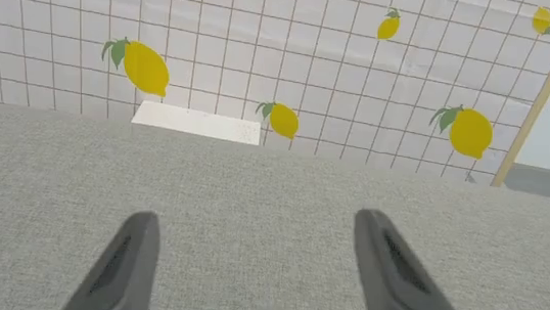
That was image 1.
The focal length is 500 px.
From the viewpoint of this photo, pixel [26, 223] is 0.266 m away.
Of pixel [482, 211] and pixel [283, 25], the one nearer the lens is pixel [482, 211].
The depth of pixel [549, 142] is 1.086 m.
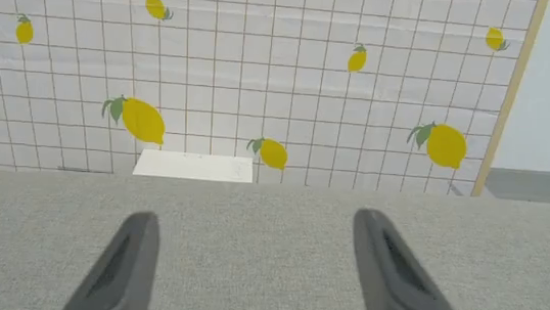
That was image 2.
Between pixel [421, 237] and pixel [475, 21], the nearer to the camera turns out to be pixel [421, 237].
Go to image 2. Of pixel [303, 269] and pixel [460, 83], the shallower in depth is pixel [303, 269].
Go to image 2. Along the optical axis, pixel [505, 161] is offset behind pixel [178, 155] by 0.238 m.
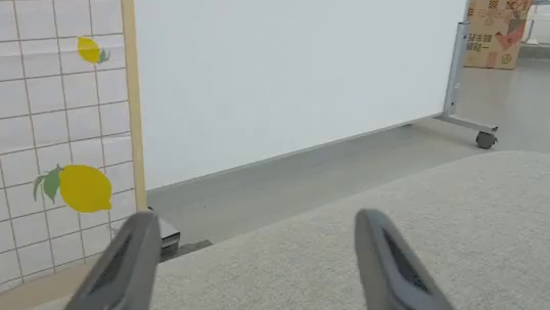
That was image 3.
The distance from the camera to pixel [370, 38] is 1.271 m.
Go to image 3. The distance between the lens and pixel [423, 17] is 1.376 m.
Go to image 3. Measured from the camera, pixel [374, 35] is 1.274 m away.
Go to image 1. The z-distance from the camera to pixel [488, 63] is 0.823 m.
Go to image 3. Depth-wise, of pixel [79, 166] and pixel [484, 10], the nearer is pixel [79, 166].
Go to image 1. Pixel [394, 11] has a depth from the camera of 0.787 m.
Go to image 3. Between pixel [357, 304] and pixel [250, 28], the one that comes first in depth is pixel [357, 304].
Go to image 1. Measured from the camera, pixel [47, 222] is 0.268 m away.
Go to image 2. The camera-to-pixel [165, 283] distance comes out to 0.326 m.
